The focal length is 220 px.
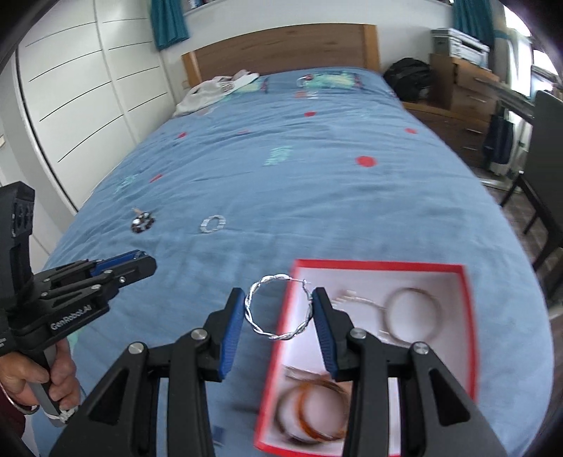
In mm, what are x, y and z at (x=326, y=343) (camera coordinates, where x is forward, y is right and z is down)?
(84, 21, 46)

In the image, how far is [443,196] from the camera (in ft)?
0.991

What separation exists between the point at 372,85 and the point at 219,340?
1.360m

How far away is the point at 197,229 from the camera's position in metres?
0.349

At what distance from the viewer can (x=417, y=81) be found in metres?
0.927

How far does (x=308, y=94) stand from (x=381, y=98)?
0.376 metres

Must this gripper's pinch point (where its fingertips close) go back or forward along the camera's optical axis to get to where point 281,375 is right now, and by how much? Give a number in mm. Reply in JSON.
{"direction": "forward", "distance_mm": 59}

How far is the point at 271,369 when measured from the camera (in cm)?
16.9

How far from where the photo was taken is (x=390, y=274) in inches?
8.69

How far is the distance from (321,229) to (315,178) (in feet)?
0.436

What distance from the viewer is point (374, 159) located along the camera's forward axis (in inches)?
16.42

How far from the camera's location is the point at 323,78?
989 mm

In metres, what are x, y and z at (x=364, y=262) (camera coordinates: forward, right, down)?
(0.217, 0.092, 0.027)

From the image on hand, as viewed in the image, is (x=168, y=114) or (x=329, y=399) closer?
(x=329, y=399)

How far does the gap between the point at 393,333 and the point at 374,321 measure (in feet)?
0.087

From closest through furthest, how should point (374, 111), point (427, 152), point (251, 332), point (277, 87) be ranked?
point (251, 332), point (427, 152), point (374, 111), point (277, 87)

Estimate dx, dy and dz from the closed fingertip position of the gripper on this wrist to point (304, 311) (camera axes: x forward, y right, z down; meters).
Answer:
(0.103, 0.029, 0.048)

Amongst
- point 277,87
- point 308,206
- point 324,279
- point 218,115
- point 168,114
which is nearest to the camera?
point 324,279

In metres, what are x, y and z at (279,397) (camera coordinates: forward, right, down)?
(0.173, 0.001, 0.161)

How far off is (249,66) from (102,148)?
4.004 ft

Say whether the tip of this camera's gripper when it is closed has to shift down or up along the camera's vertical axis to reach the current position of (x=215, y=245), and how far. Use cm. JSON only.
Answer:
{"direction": "up", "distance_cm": 2.3}

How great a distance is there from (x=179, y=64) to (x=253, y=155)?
1.770 metres

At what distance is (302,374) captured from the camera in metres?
0.187

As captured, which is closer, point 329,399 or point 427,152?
point 329,399

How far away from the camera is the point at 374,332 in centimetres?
19.9

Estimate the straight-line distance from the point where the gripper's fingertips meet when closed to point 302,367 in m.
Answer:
0.118

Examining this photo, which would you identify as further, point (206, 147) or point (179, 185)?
point (206, 147)
